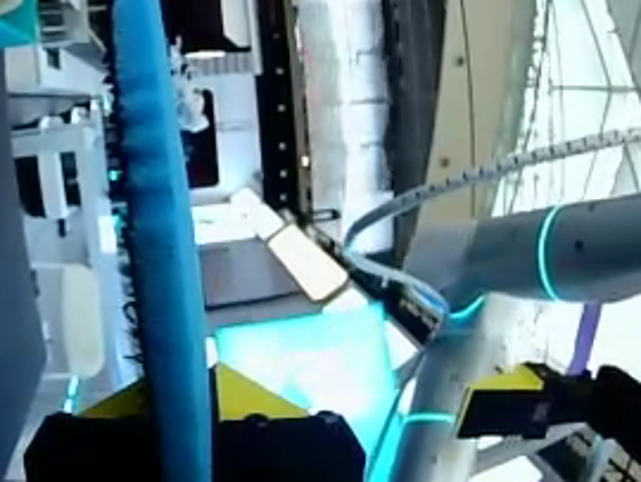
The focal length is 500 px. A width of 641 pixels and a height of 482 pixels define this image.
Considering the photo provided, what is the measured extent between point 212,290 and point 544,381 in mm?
6133

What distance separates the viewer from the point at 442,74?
5707 millimetres

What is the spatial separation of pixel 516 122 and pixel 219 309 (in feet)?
14.035

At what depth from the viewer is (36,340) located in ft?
2.984

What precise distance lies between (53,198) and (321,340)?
232.0 cm

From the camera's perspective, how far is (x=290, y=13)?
6.513 metres

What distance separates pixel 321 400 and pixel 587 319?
133.3 cm

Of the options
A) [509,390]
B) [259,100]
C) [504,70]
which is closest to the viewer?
[509,390]

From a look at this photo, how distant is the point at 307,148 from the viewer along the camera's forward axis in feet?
23.639

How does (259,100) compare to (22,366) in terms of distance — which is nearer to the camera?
(22,366)

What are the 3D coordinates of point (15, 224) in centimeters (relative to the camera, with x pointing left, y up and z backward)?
(58.2, 2.0, -84.0)

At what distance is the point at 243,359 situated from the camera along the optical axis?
174.3 centimetres

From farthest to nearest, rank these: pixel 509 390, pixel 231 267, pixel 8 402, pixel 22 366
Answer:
pixel 231 267
pixel 22 366
pixel 8 402
pixel 509 390

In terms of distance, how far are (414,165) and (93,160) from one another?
546.9 centimetres

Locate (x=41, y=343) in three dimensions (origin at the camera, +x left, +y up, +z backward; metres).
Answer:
(0.585, -0.239, -0.951)

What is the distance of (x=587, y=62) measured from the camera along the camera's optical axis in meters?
4.913

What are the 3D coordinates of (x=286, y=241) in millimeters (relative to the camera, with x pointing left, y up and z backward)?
(469, 0, -6878)

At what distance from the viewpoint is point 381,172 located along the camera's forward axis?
7.506 metres

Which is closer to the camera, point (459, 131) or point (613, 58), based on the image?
point (613, 58)

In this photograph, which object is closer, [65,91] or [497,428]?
[497,428]

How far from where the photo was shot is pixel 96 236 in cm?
204.3

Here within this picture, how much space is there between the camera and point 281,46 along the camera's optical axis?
682.4 cm

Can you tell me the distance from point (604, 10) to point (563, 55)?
2.565ft
